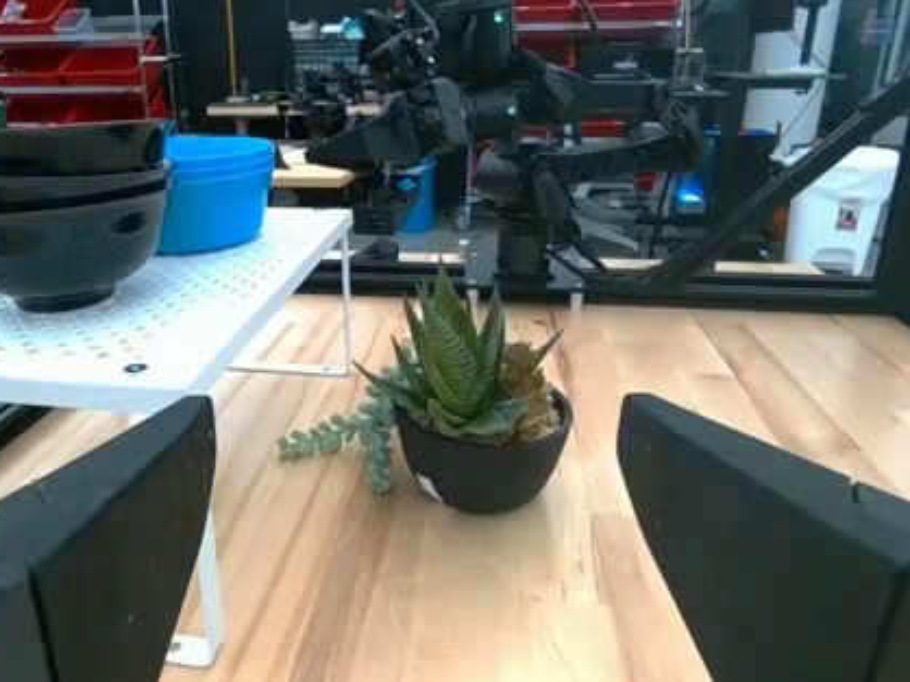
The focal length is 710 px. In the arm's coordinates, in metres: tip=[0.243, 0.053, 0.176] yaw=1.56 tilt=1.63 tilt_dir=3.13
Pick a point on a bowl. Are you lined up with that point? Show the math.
Bowl: pixel (46, 258)
Where the gripper would land, going straight down: below the image
Offset right in the image ≈ -0.148 m
Offset up in the image ≈ 0.198 m
Image right, in the arm's axes = (cos(yaw), sin(yaw)) = (cos(1.56), sin(1.56)) = (0.011, 1.000)
Image up, in the arm's axes = (-sin(yaw), cos(yaw)) = (-1.000, 0.011)
Move = offset right * image right + offset up * image up = -0.148 * (0.011, 1.000) + 0.198 * (-1.000, 0.011) = (-0.200, -0.146) m
New position = tip + move = (0.243, 0.053) + (-0.200, -0.146) = (0.043, -0.093) m
Length of the move = sqrt((-0.200)^2 + (-0.146)^2) = 0.248 m
Lined up (within 0.02 m)? 0.248 >= 0.02, so no
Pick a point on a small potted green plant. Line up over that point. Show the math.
Small potted green plant: pixel (477, 412)
Where the gripper would land, going straight down: below the image
Offset right in the image ≈ 0.049 m
Offset up in the image ≈ 0.248 m
Image right, in the arm's axes = (cos(yaw), sin(yaw)) = (cos(1.56), sin(1.56)) = (0.011, 1.000)
Image up, in the arm's axes = (-sin(yaw), cos(yaw)) = (-1.000, 0.011)
Move = offset right * image right + offset up * image up = 0.049 * (0.011, 1.000) + 0.248 * (-1.000, 0.011) = (-0.247, 0.052) m
New position = tip + move = (0.243, 0.053) + (-0.247, 0.052) = (-0.004, 0.105) m
Length of the move = sqrt((-0.247)^2 + 0.052^2) = 0.252 m
Lined up already (within 0.02 m)? 0.252 >= 0.02, so no
